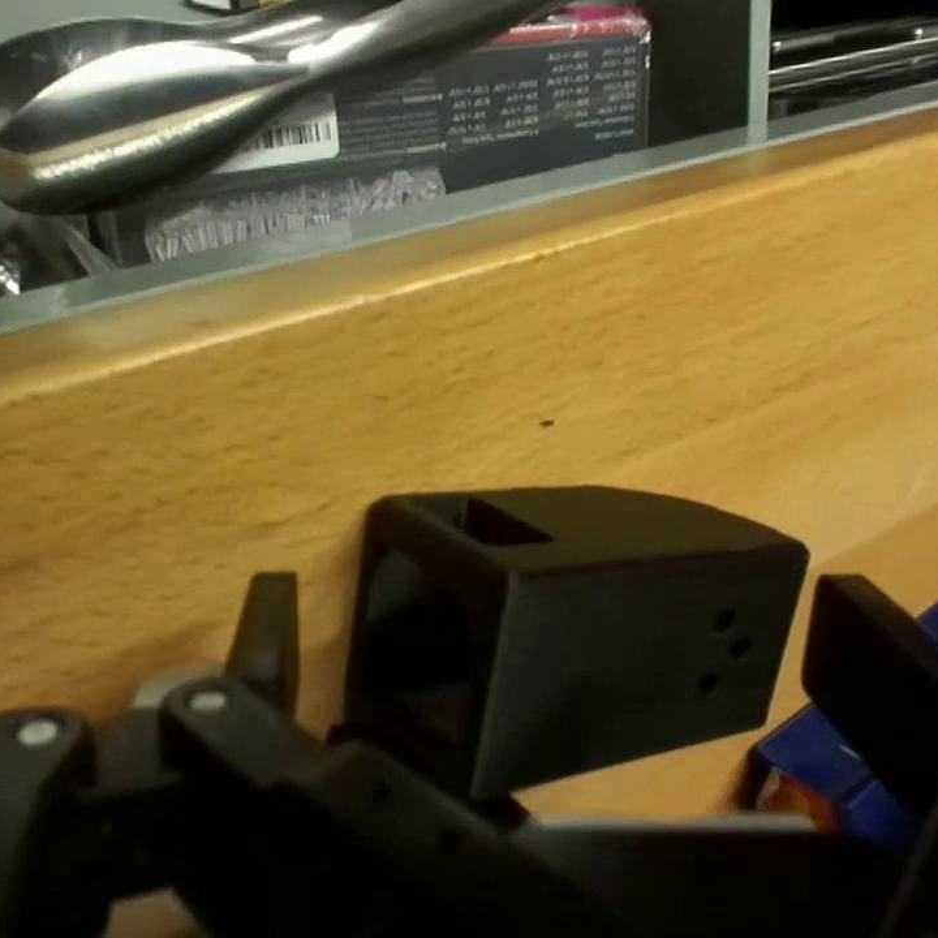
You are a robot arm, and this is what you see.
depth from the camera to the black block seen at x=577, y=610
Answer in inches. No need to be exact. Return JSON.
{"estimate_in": 7}
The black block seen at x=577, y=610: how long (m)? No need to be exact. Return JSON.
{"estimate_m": 0.09}
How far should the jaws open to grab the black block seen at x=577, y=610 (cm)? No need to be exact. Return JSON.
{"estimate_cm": 6}
